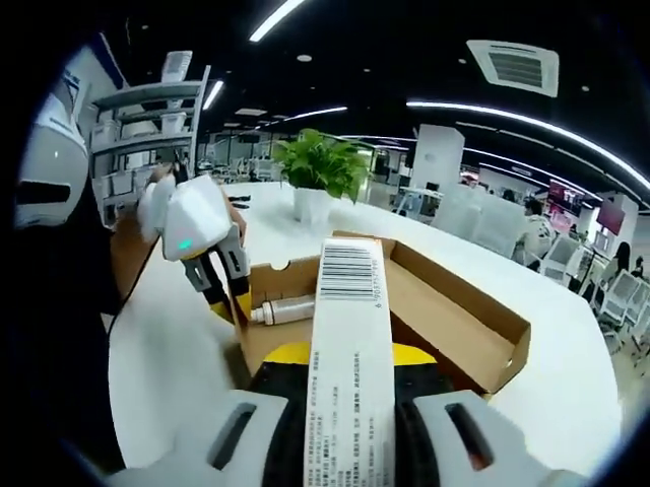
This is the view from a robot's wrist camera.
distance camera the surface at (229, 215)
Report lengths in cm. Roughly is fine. Approximately 19 cm.
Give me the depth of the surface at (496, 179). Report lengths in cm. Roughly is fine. Roughly 393 cm.
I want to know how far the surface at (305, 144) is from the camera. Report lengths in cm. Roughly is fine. Around 64 cm.
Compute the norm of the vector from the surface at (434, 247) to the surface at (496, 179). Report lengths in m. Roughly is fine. 4.96 m
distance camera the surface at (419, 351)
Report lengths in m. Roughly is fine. About 0.08 m.
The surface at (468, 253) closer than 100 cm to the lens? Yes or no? Yes.
